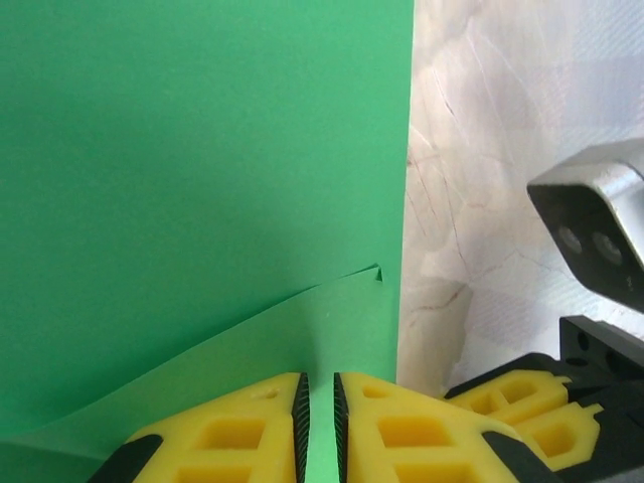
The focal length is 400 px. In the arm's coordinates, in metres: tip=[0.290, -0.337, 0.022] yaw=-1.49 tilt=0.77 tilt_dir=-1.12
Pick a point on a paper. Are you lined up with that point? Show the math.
Paper: pixel (202, 151)
Spot straight below the gripper: (314, 389)
Error right in the image ≈ -0.024 m
Error up in the image ≈ 0.054 m
Image right, in the arm's axes = (cos(yaw), sin(yaw)) = (cos(-1.49), sin(-1.49)) = (0.081, -0.997)
Image up, in the arm's axes = (-sin(yaw), cos(yaw)) = (0.997, 0.081)
Move = error right × image right + error up × image up = -0.024 × (0.081, -0.997) + 0.054 × (0.997, 0.081) = (0.052, 0.028) m
New position = tip + move = (0.290, -0.337) + (0.052, 0.028) = (0.342, -0.309) m
Length of the move = √(0.052² + 0.028²) = 0.059 m
Lined up (within 0.02 m)? 0.059 ≥ 0.02, so no
